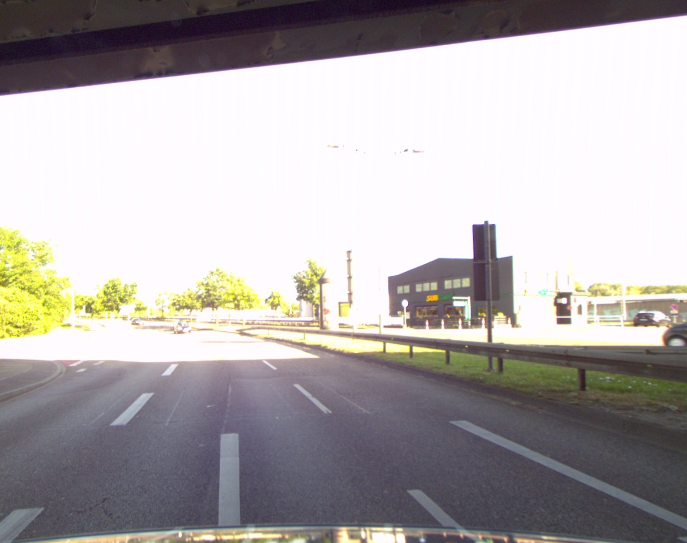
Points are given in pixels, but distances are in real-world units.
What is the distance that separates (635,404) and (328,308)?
85.3 ft

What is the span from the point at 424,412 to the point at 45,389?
32.5 ft

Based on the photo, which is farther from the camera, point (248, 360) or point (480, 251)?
point (248, 360)

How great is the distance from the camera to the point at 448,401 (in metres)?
8.11

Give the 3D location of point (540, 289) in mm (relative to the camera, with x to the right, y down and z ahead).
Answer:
(19440, 2229, 48167)

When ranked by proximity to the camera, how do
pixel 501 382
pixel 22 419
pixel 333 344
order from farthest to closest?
pixel 333 344 → pixel 501 382 → pixel 22 419

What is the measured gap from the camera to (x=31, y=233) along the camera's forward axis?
50.7m

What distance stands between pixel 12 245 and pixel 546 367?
205 feet

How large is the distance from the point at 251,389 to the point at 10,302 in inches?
1734

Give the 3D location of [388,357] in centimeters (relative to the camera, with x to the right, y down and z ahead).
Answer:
(141, 301, 1465)

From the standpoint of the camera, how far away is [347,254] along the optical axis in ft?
82.3

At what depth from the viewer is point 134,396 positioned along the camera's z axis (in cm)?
836

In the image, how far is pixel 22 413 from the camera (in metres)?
6.68

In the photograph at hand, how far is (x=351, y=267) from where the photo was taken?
25.0m

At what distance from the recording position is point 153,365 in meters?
14.8

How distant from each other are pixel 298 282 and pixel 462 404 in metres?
49.4

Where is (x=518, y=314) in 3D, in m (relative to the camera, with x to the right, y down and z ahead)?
(16.83, 4.64, 46.03)

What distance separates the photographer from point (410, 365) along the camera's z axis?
12.0 metres

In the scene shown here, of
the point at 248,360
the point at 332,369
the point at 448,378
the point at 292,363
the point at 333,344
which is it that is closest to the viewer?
the point at 448,378

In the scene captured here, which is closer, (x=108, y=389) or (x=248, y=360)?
(x=108, y=389)

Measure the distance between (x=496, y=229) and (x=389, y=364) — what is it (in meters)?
4.63

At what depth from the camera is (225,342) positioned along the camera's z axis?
28977 millimetres

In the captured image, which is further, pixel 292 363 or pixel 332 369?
pixel 292 363
